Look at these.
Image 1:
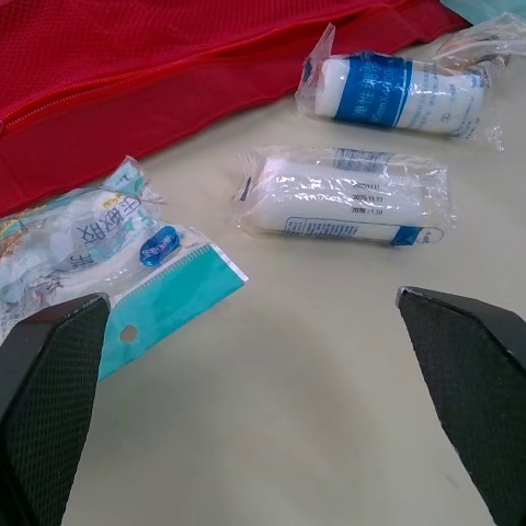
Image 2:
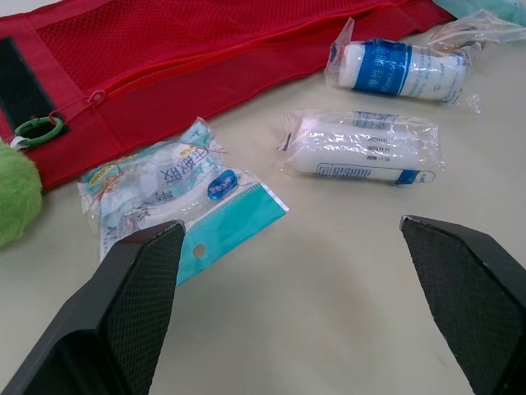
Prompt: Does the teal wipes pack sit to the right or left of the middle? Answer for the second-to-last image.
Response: left

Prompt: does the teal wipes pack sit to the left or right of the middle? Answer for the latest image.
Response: left

